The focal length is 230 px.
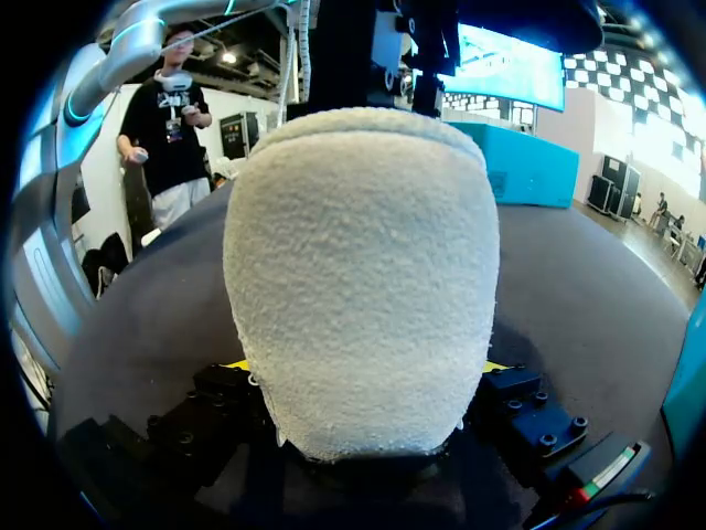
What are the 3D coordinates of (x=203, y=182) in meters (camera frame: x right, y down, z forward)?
(-0.794, -0.427, 0.852)

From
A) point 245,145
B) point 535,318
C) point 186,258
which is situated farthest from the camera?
point 245,145

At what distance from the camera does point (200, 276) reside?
0.689 feet

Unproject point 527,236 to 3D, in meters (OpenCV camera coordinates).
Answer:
(0.217, -0.047, 0.261)

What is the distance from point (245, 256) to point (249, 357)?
0.030 metres

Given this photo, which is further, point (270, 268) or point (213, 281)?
point (213, 281)

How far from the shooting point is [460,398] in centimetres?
5.8

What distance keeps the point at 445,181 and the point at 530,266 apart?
0.223m

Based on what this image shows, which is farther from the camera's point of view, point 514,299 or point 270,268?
point 514,299

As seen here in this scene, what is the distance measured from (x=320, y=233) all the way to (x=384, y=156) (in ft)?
0.067

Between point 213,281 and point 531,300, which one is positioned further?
point 213,281

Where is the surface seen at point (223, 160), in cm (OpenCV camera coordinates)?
(-272.6, -207.9, 338.0)

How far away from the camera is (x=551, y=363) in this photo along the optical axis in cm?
11.2

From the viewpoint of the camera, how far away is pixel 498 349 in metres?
0.131

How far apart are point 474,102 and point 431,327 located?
211.78 inches

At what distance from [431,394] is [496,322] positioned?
0.399ft

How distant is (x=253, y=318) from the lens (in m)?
0.053

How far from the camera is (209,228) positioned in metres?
0.327

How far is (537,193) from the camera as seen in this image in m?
0.358

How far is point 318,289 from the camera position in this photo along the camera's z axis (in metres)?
0.048

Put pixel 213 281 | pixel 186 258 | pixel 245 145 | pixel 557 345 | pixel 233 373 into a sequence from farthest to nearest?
pixel 245 145, pixel 186 258, pixel 213 281, pixel 557 345, pixel 233 373

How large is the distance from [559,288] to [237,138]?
208.45 inches

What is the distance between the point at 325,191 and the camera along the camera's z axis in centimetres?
4.3
